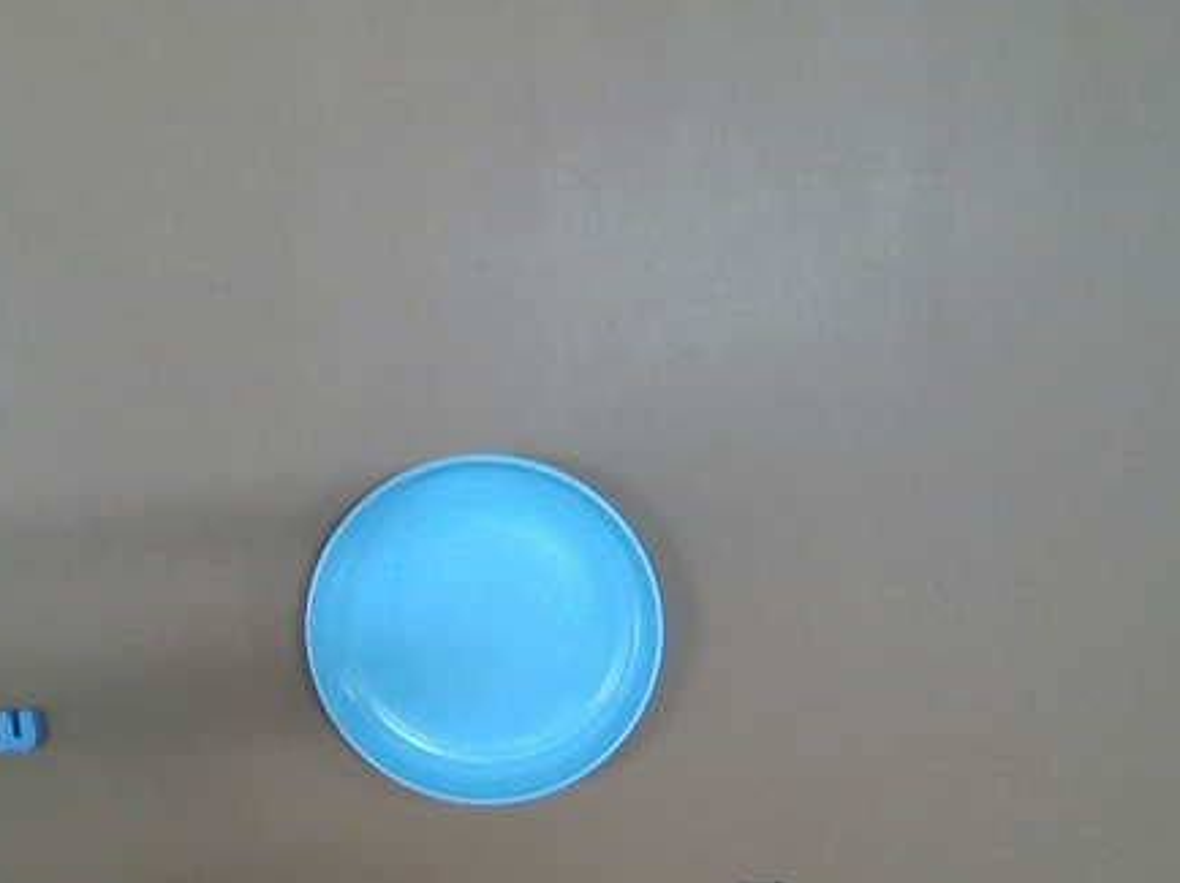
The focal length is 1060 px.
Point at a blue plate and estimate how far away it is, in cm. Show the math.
Position in the image: (482, 612)
Edges: (308, 628), (662, 628)
Size in the image = 662 - 308 = 354 px
True size ~ 19.6 cm
Depth = focal length * true size / size in the image = 1060 * 19.6 / 354 = 58.7 cm
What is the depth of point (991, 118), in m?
0.553
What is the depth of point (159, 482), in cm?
59.8
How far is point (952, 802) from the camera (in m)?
0.609
